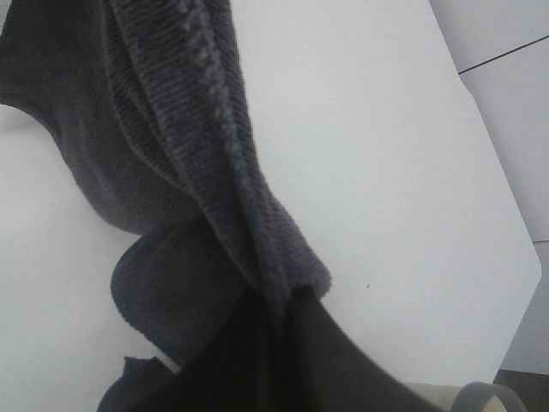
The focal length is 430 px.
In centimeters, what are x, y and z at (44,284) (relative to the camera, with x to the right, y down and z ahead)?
(-16.4, 6.7, 30.9)

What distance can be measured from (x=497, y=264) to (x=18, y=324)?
2.422 ft

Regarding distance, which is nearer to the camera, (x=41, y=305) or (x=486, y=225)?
(x=41, y=305)

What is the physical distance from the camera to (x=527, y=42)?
717 mm

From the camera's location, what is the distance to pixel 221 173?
0.099m

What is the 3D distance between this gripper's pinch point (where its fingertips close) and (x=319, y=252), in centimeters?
37.6

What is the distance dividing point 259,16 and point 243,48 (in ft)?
0.174

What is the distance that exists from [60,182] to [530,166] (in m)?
0.810

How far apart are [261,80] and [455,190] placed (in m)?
0.414

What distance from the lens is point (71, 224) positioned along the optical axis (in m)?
0.327

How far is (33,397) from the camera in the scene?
0.292 metres

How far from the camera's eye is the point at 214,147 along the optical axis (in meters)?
0.097

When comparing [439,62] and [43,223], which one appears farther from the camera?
[439,62]

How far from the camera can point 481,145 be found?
2.657 feet

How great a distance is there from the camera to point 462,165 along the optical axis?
2.456ft

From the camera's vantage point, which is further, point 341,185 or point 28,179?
point 341,185

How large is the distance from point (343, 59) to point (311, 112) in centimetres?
11.1

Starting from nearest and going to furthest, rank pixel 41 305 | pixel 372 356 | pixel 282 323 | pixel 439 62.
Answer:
pixel 282 323
pixel 41 305
pixel 372 356
pixel 439 62

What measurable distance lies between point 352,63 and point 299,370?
1.876 ft

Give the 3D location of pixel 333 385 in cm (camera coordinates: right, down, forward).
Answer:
(0.9, 3.0, 6.7)

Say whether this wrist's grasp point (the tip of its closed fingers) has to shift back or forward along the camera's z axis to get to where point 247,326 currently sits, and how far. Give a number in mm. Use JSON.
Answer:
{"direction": "back", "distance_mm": 34}

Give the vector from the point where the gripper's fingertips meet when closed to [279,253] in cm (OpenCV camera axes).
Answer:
(0.1, -1.7, -2.1)

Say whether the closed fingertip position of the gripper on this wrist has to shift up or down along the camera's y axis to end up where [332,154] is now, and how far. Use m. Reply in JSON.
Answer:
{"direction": "up", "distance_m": 0.077}

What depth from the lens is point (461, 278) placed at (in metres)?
0.678

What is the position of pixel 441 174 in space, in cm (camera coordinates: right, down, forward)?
(27.0, -2.6, 69.8)

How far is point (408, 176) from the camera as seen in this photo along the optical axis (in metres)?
0.636

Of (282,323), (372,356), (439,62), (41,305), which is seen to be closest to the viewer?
(282,323)
